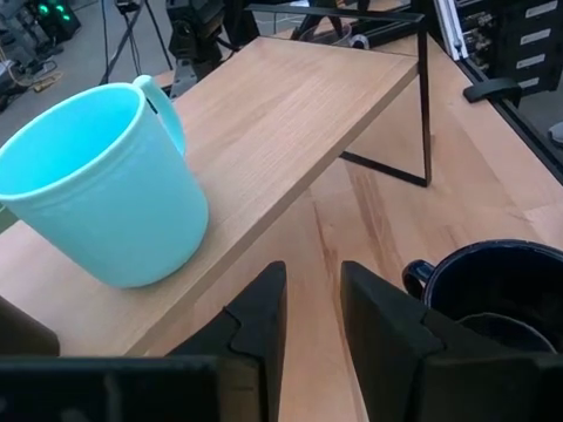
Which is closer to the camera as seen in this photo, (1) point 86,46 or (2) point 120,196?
(2) point 120,196

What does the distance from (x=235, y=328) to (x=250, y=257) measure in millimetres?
345

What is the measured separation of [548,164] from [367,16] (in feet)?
0.78

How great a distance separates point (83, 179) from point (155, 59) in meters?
3.51

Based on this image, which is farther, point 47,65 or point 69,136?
point 47,65

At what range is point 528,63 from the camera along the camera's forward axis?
660mm

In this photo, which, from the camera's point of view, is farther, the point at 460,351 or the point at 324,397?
the point at 324,397

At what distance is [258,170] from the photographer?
0.880ft

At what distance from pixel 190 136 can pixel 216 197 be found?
0.09 metres

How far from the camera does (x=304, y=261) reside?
386 millimetres

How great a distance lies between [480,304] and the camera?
0.941ft

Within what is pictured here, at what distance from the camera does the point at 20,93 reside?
3885 mm

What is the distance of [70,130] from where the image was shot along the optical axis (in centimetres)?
21.5

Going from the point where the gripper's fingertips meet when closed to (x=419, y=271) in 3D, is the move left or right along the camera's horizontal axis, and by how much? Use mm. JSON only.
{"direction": "right", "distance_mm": 88}

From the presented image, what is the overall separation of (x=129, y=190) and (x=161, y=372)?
15.3cm

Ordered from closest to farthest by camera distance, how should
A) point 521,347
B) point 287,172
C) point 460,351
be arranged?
point 460,351 → point 287,172 → point 521,347

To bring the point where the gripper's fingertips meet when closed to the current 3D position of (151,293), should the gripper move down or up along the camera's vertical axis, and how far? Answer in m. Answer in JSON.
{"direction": "down", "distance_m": 0.029}

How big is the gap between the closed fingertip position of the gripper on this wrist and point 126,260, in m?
0.13

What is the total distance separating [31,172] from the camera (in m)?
0.20

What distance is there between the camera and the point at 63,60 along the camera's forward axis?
4184 millimetres

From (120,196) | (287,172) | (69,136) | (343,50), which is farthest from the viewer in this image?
(343,50)

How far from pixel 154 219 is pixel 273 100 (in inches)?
6.97

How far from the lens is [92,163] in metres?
0.16

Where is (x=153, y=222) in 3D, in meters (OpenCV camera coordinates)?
(-0.065, 0.006, 0.191)

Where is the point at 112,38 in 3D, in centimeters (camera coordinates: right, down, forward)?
(-188.2, -191.7, 418.4)

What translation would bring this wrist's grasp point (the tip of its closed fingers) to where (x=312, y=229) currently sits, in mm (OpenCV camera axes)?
(24, 0, 302)

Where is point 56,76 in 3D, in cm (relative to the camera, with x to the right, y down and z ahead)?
(-232.2, -138.6, 388.6)
